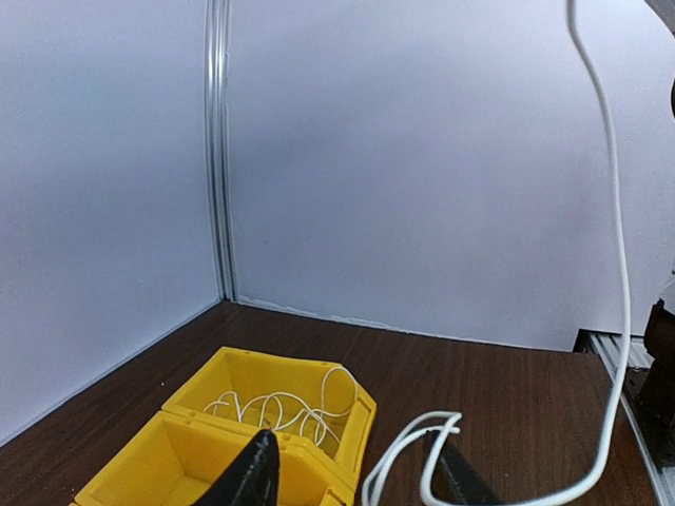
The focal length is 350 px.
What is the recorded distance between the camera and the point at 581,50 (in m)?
0.397

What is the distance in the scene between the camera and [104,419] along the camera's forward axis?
34.0cm

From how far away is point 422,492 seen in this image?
0.901 feet

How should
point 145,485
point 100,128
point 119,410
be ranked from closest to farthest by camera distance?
point 145,485 < point 119,410 < point 100,128

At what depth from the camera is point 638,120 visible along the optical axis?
1.297ft

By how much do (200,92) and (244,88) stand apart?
86 millimetres

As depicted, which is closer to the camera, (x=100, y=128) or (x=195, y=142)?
(x=100, y=128)

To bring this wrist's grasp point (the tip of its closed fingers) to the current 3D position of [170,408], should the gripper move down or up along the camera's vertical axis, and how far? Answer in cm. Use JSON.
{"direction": "down", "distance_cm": 7.6}

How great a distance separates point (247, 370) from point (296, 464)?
15.3 cm

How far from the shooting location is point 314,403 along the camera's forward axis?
360 millimetres

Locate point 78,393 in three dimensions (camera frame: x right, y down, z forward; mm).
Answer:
(-373, 181, 374)

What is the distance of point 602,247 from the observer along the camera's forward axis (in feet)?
1.570

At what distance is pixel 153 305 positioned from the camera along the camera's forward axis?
1.804 feet

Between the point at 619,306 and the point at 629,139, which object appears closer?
the point at 629,139

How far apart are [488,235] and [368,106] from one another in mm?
287

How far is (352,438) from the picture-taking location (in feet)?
0.980

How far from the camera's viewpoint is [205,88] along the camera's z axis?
0.599m

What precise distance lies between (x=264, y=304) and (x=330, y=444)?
0.422 metres

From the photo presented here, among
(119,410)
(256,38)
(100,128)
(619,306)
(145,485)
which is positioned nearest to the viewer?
(145,485)

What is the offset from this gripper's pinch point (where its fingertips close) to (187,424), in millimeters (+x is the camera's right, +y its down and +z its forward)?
(-135, 82, 164)

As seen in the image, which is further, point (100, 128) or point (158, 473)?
point (100, 128)

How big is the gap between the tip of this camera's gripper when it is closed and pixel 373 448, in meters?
0.280

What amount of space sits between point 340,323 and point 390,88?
1.321 ft

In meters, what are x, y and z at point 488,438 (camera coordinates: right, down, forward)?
(0.155, 0.190, 0.335)

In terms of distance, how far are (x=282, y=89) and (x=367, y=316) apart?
0.449 meters

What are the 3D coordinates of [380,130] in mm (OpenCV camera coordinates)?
(54, -218, 550)

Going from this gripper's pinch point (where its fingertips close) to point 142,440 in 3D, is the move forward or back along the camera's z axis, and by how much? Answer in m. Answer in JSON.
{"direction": "forward", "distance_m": 0.140}
